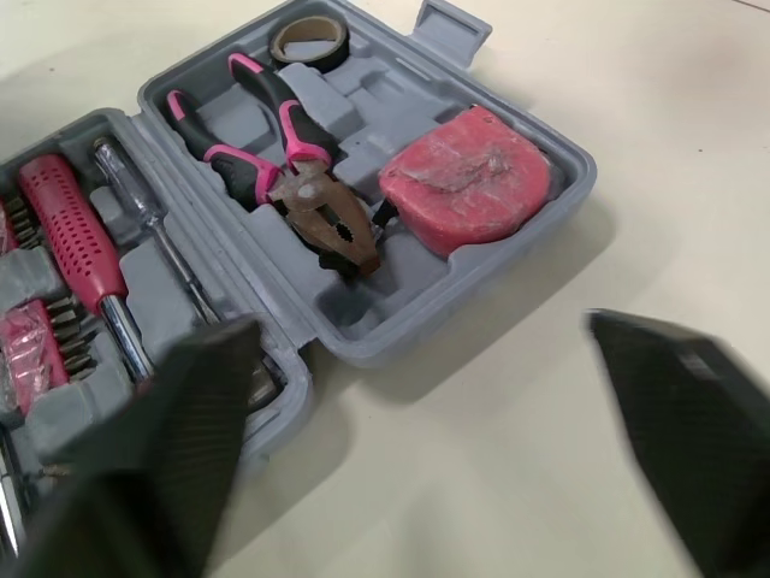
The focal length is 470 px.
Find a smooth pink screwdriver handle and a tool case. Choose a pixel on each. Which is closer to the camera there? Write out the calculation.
Smooth pink screwdriver handle: pixel (84, 249), depth ≈ 19.8 cm
Tool case: pixel (400, 84), depth ≈ 22.6 cm
Depths: 19.8 < 22.6
Answer: smooth pink screwdriver handle
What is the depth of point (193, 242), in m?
0.193
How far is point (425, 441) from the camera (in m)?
0.154
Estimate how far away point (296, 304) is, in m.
0.170
